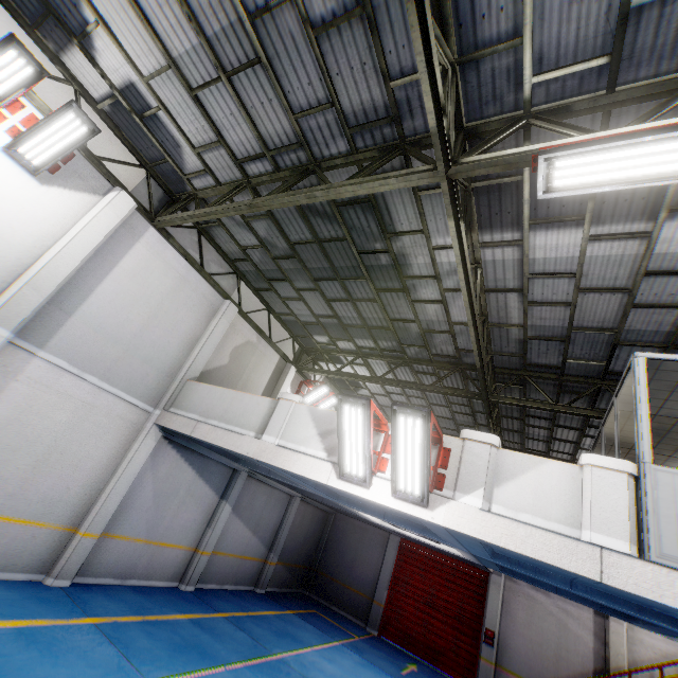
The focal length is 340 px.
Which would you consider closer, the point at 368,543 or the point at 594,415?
the point at 594,415

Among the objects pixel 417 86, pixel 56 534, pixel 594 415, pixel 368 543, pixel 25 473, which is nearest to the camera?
pixel 417 86

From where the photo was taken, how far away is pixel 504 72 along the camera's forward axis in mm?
4668

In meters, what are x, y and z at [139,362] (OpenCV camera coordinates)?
(-5.21, 0.62, 8.84)

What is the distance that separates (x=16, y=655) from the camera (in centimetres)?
506

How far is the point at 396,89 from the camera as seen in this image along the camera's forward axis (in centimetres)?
530

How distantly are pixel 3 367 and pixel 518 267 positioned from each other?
35.0ft

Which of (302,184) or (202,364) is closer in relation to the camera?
(302,184)

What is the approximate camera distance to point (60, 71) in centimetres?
704

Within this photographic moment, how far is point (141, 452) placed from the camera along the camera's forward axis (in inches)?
348

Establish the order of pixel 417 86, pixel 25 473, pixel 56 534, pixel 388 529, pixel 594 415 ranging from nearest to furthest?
1. pixel 417 86
2. pixel 25 473
3. pixel 56 534
4. pixel 594 415
5. pixel 388 529

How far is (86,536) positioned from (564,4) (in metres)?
12.7

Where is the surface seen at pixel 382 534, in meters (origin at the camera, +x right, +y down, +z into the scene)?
(2.13, 9.45, 16.39)

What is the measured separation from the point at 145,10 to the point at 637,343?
1180 centimetres

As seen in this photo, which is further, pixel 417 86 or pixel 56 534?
pixel 56 534

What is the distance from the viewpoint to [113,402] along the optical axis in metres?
8.39

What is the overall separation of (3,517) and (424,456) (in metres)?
8.38

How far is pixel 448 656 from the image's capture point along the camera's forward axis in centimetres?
1312

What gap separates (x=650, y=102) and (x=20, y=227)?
10.6m

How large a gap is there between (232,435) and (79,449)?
3.58m

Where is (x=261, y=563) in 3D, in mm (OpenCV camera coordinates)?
(-3101, 8923, 13500)

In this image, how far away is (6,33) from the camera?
636cm

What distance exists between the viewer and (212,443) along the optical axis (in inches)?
309
